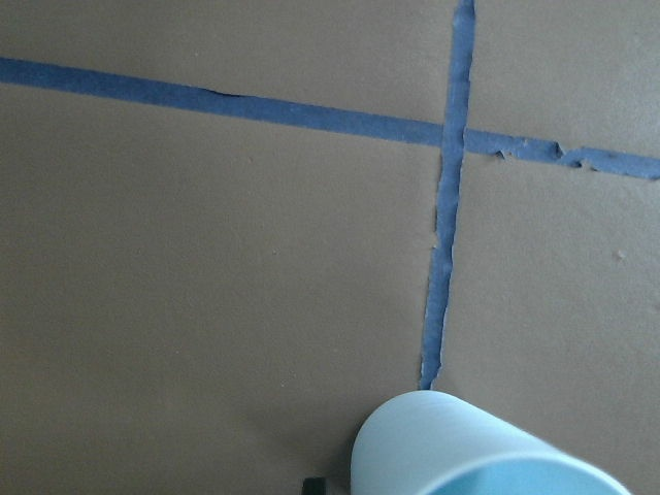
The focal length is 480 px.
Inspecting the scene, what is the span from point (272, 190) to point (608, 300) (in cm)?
15.1

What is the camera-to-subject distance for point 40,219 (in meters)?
0.183

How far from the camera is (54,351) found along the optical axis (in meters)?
0.181

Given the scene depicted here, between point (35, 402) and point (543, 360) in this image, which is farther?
point (543, 360)

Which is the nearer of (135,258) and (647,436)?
(135,258)

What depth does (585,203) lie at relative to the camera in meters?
0.208

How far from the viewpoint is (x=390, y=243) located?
0.648 ft

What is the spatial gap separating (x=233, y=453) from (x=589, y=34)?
9.18 inches

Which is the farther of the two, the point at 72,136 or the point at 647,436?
the point at 647,436

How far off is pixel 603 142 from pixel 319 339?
0.151 m

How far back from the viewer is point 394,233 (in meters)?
0.198

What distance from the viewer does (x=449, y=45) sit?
8.03 inches

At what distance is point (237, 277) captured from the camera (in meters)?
0.190

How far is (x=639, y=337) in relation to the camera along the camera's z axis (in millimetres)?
208

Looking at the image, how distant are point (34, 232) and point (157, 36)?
0.090 metres

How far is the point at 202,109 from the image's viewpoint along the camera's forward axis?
0.191 meters

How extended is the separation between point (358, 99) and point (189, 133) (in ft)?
0.229

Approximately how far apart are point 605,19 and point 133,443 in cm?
26.7

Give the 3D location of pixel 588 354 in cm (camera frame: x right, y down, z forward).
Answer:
(11.0, 4.4, 20.5)

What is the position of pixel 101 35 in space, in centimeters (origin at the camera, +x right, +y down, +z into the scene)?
(-9.0, -8.4, 18.8)

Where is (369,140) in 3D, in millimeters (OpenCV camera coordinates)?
(16, -45, 198)
